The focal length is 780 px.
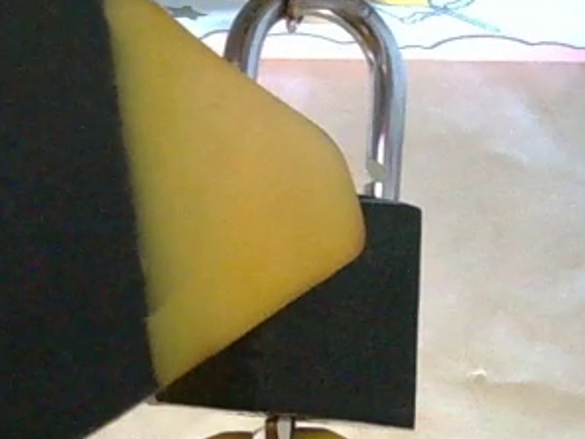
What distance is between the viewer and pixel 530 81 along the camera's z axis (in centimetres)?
13.9

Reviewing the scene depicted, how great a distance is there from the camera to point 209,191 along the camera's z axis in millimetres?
71

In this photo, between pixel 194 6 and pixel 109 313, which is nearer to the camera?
pixel 109 313

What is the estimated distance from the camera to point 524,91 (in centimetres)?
13.9

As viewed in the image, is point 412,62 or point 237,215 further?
point 412,62

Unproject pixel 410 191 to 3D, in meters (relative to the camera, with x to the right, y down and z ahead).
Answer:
(0.021, -0.005, 0.142)

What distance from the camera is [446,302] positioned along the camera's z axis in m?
0.138

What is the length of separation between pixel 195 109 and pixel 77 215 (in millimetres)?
16

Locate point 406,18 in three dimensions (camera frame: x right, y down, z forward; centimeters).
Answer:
(1.8, -3.2, 12.4)

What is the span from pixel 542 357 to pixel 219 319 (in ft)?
0.266

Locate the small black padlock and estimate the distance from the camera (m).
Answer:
(327, 313), 0.090 m

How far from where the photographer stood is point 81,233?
0.204 feet

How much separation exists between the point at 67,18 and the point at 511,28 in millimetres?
81

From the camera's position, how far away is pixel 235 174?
0.245ft

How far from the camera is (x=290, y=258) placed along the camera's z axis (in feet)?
0.263

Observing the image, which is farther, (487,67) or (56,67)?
(487,67)

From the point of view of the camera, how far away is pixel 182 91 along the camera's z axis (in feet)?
0.231

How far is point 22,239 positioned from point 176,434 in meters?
0.096
